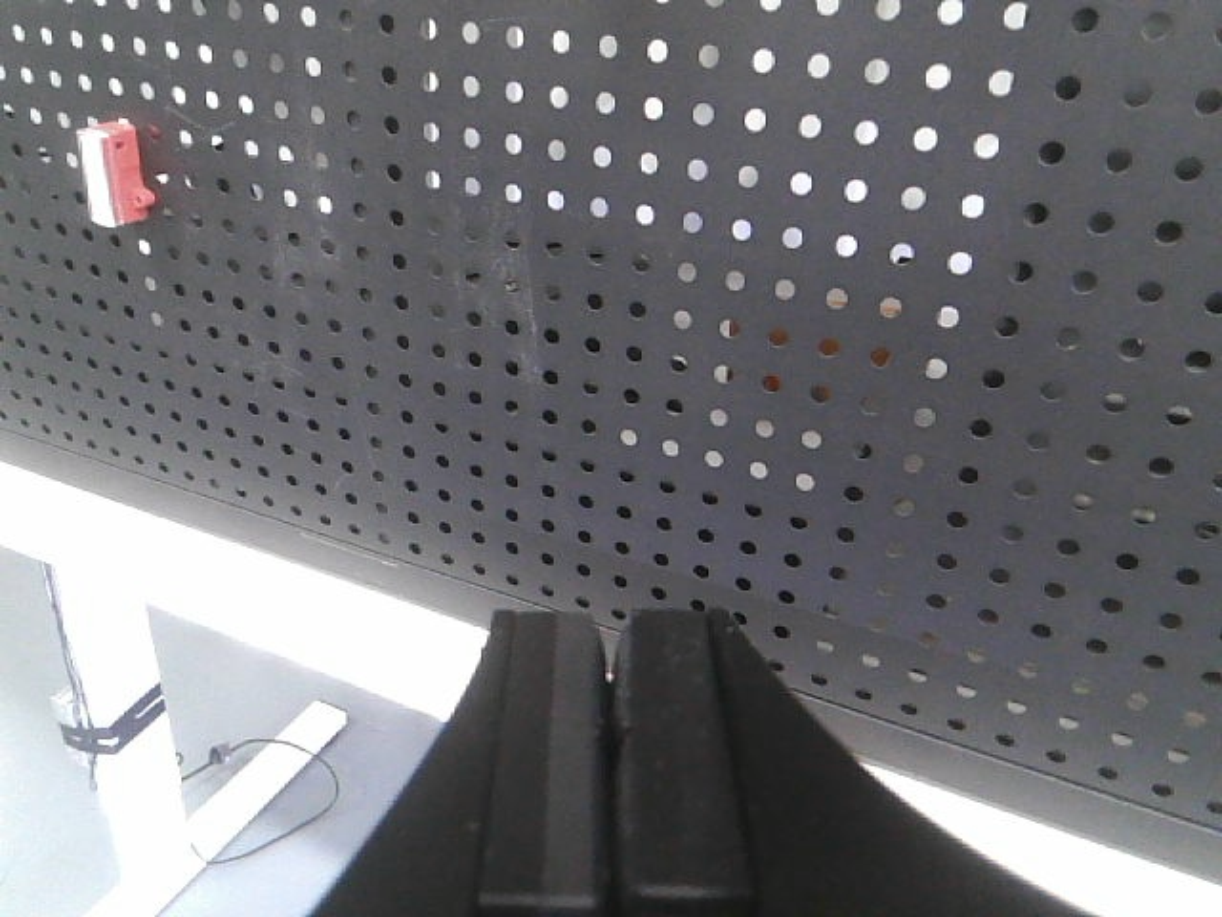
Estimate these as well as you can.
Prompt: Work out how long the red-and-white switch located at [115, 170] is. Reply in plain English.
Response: The actual length of the red-and-white switch located at [115, 170] is close to 38 millimeters.

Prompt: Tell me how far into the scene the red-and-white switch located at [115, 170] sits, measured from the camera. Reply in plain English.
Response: The distance from the camera to the red-and-white switch located at [115, 170] is 363 millimeters.

